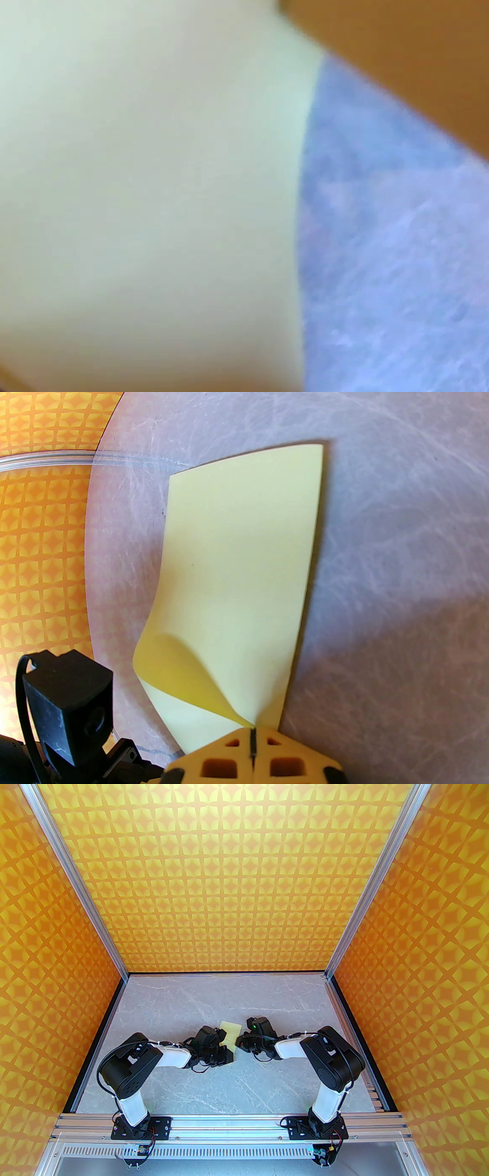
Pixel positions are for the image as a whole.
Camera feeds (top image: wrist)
Which one is less deep in the scene, the bulging sheet near x=50, y=62 or the surface at x=322, y=118? Tell me briefly. Answer: The bulging sheet near x=50, y=62, I think.
Which sits further from the lens, the surface at x=483, y=72 or the surface at x=232, y=299? Tell me briefly. Answer: the surface at x=232, y=299
For this image, determine the depth of the surface at x=266, y=31. [mm] Answer in a sentence. Answer: It's roughly 75 millimetres from the lens.
How far back from the lens is the surface at x=276, y=68 in mm? Answer in a sentence. Answer: Its depth is about 77 millimetres.
The surface at x=197, y=234 from the bulging sheet near x=50, y=62, distance in mm? Tell me briefly. Answer: About 30 millimetres.
